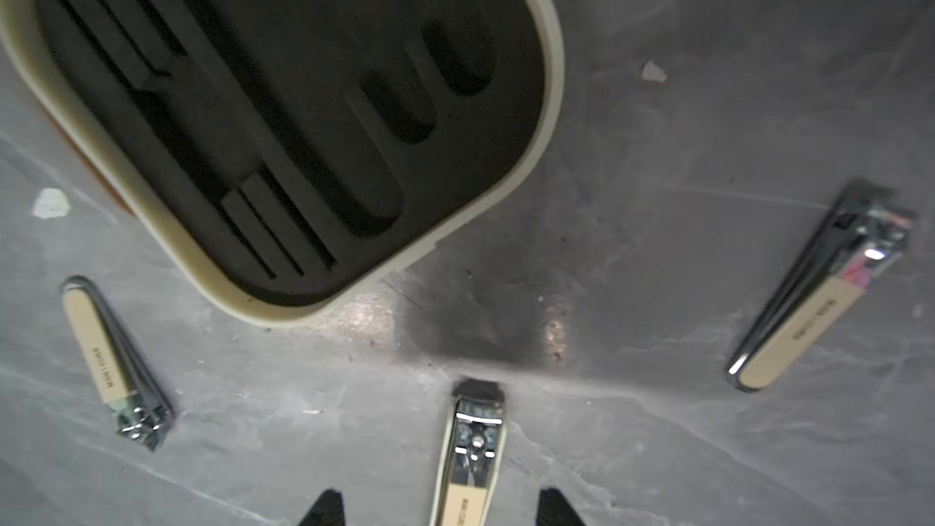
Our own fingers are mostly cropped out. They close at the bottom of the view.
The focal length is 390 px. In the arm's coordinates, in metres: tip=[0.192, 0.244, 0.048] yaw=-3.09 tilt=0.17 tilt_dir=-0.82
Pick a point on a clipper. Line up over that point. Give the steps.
Clipper: at (476, 433)
Where the gripper would land: (435, 410)
Offset right in the picture: about 0.013 m
Offset up in the picture: about 0.000 m
Picture right, in the arm's axes = (cos(yaw), sin(yaw)) = (cos(-3.09), sin(-3.09)) = (-0.999, -0.052)
Picture up, in the arm's axes = (-sin(yaw), cos(yaw)) = (0.052, -0.999)
Move = offset right * picture right + offset up * picture up = 0.013 * (-0.999, -0.052) + 0.000 * (0.052, -0.999) = (-0.013, -0.001) m
Target = tip + move = (0.192, 0.244) + (-0.013, -0.001) = (0.179, 0.243) m
Length of the move = sqrt((-0.013)^2 + (-0.001)^2) = 0.013 m
Lined up before moving (within 0.02 m)? 0.013 < 0.02, so yes
